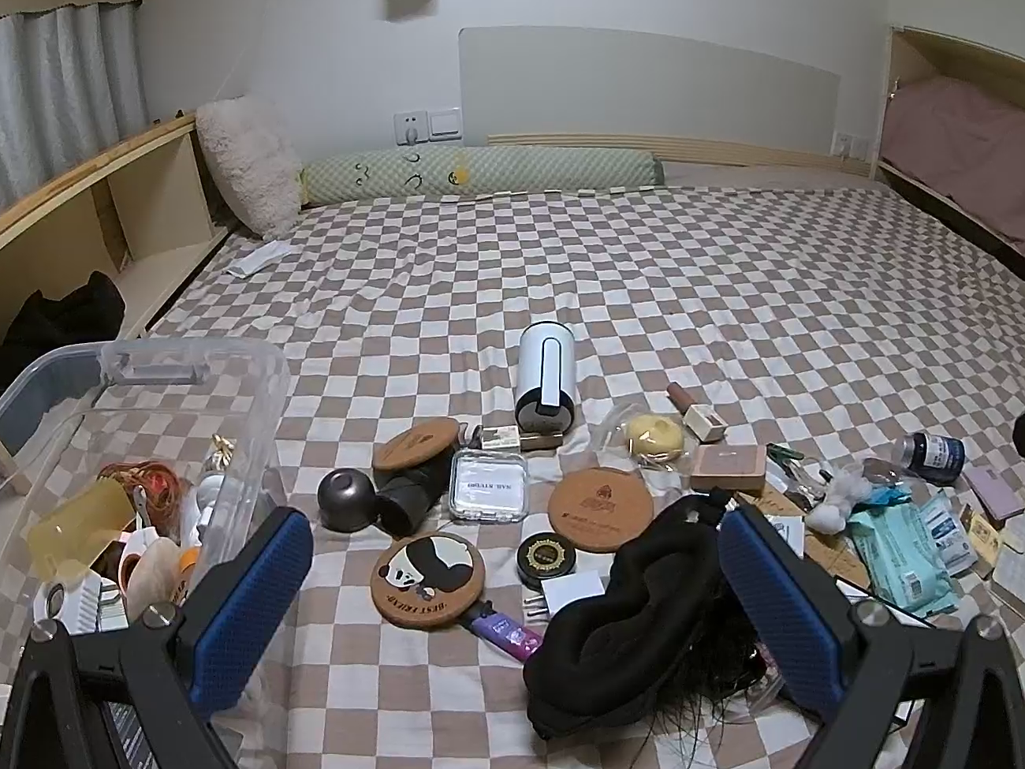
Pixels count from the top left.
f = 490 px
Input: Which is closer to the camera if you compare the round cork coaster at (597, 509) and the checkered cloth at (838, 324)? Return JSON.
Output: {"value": "round cork coaster"}
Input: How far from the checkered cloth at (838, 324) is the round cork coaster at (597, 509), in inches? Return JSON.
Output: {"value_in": 21.3}
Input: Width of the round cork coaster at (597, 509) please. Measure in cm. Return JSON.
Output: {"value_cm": 9.6}
